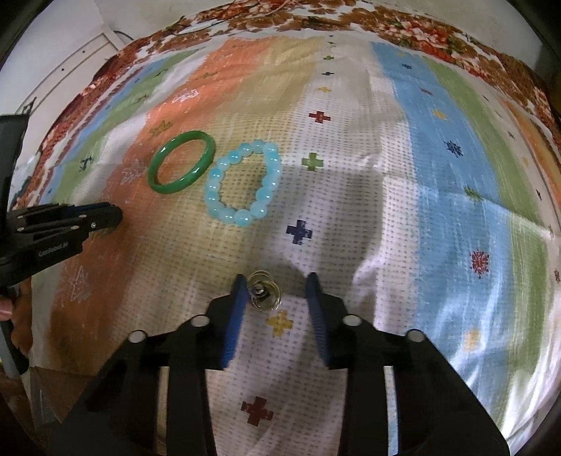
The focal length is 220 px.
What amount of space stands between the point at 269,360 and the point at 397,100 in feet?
0.880

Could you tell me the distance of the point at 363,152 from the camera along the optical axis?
0.154 m

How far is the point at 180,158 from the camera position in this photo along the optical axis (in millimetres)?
184

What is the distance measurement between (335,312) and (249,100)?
0.736 ft

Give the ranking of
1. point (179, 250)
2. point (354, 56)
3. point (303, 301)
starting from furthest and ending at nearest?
1. point (354, 56)
2. point (179, 250)
3. point (303, 301)

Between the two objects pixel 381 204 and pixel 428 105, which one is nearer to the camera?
pixel 381 204

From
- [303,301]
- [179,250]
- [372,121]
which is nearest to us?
[303,301]

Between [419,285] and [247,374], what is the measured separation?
116mm

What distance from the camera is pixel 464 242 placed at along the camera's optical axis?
0.380 ft

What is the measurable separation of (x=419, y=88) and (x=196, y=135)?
295 mm

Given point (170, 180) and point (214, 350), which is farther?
point (170, 180)

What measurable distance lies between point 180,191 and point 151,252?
0.055 m

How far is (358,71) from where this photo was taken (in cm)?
22.2

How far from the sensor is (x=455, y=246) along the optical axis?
11.6 cm

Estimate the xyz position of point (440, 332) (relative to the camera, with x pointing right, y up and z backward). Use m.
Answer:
(0.102, -0.065, -0.096)

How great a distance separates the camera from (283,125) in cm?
17.8

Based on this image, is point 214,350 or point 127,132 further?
point 127,132

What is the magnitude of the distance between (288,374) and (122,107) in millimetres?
482

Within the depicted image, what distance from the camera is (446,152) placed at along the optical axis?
0.149 meters

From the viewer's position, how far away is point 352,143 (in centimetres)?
15.9

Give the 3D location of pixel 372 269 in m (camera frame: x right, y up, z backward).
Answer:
(0.055, -0.024, -0.119)

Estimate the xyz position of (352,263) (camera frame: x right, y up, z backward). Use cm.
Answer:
(4.3, -2.0, -12.2)

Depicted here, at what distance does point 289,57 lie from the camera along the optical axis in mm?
264
